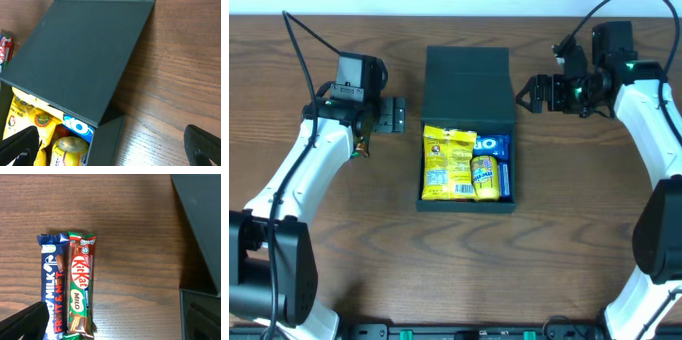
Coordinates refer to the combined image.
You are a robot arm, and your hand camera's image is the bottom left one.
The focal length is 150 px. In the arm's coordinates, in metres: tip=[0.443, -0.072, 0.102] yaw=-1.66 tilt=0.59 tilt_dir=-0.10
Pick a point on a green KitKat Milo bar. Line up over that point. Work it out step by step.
Green KitKat Milo bar: at (80, 284)
Going straight down, the gripper lands at: (113, 292)
Offset right in the picture ~ -0.042 m
Offset up in the picture ~ 0.010 m
Picture right, in the arm's axes = (cos(yaw), sin(yaw)) = (cos(-1.66), sin(-1.66)) = (-0.089, -0.996)
Picture up, in the arm's axes = (-sin(yaw), cos(yaw)) = (0.996, -0.089)
Move = offset right * picture right + offset up * picture up = -0.042 * (-0.089, -0.996) + 0.010 * (0.996, -0.089) = (0.014, 0.041) m
New position = tip + move = (0.443, -0.072) + (0.014, 0.041) = (0.457, -0.031) m
Distance to move = sqrt(0.014**2 + 0.041**2) = 0.043 m
Already lined up (within 0.02 m)? 0.043 >= 0.02, so no
